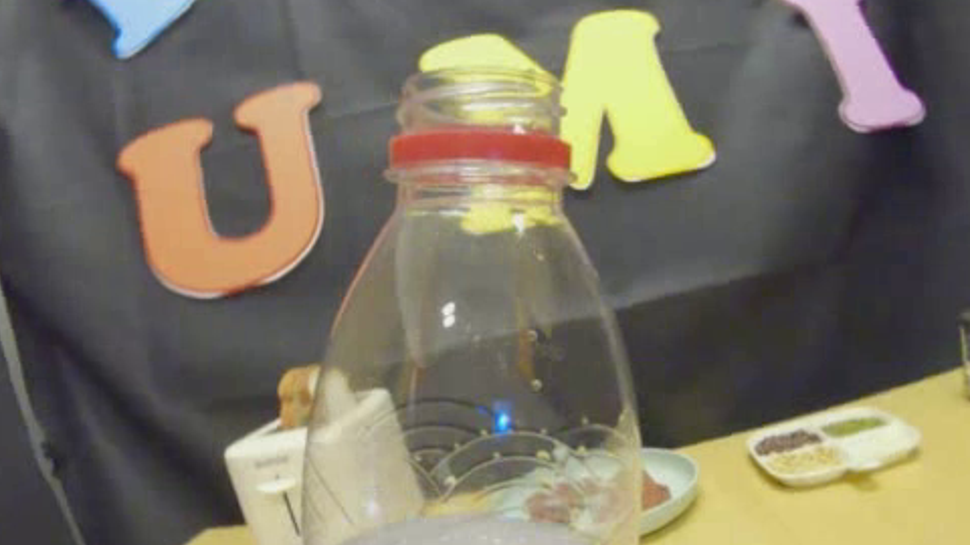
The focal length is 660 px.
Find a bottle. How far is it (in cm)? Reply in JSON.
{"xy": [469, 453], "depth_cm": 9.6}
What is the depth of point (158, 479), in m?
0.892
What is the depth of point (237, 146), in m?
0.840
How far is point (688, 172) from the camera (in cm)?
78.5
